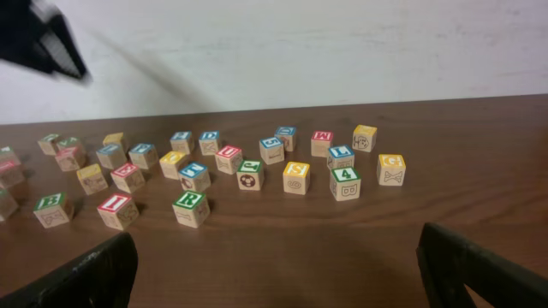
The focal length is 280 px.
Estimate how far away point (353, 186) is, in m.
0.342
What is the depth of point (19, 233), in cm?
34.9
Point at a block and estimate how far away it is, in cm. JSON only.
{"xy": [118, 210], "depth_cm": 32.7}
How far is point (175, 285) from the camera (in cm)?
26.9
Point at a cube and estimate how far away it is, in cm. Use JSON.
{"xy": [345, 180], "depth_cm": 33.8}
